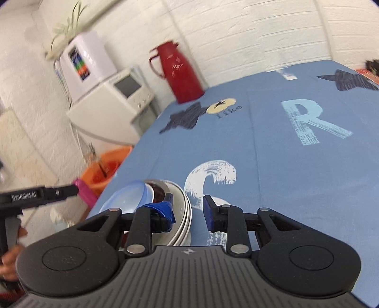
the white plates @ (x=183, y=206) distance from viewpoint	24.7 centimeters
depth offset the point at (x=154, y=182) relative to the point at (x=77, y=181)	-33.8 centimeters
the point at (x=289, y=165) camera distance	26.1 centimeters
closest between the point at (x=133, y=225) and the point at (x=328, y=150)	the point at (x=133, y=225)
